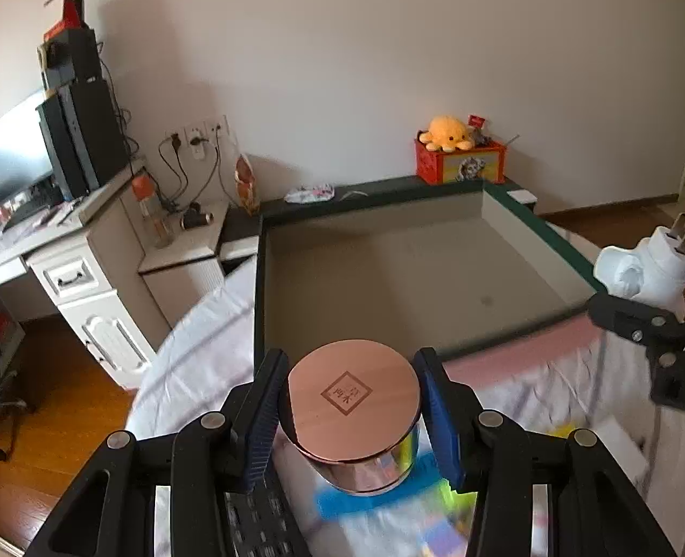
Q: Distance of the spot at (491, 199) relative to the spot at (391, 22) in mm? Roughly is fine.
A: About 1037 mm
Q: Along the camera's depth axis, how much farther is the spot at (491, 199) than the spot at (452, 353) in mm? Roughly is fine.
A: About 178 mm
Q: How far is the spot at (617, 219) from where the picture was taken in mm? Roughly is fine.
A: About 1608 mm
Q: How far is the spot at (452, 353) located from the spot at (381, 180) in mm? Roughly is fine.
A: About 1227 mm
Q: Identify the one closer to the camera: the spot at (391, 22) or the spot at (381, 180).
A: The spot at (391, 22)
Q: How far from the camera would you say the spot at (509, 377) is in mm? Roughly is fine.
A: About 217 mm
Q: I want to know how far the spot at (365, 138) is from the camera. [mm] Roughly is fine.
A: About 1218 mm
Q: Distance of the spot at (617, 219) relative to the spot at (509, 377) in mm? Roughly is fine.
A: About 2235 mm
